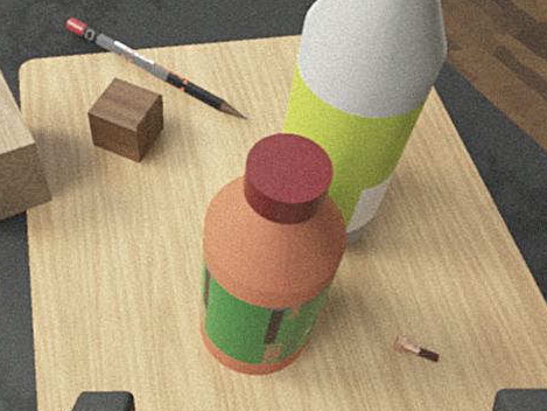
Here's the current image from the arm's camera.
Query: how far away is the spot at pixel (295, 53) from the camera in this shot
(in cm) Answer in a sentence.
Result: Relative to the camera, the spot at pixel (295, 53) sits at a depth of 43.6 centimeters.
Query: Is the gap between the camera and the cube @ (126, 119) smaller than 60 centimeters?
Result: yes
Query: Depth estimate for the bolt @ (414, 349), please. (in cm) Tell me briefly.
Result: The camera is separated from the bolt @ (414, 349) by 31.6 centimeters.
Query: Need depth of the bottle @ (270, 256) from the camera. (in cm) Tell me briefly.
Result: The bottle @ (270, 256) lies at roughly 22.6 centimeters from the camera.
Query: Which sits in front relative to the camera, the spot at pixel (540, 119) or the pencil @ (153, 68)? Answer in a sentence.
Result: Comparing the spot at pixel (540, 119) and the pencil @ (153, 68), the smaller distance from the camera belongs to the pencil @ (153, 68).
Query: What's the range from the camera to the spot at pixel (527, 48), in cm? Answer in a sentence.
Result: Seen from the camera, the spot at pixel (527, 48) lies at a depth of 153.0 centimeters.
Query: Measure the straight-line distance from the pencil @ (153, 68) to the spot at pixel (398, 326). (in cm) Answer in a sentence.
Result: The Euclidean distance from the pencil @ (153, 68) to the spot at pixel (398, 326) measures 21.8 centimeters.
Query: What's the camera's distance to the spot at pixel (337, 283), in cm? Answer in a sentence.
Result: The distance from the camera to the spot at pixel (337, 283) is 33.9 centimeters.
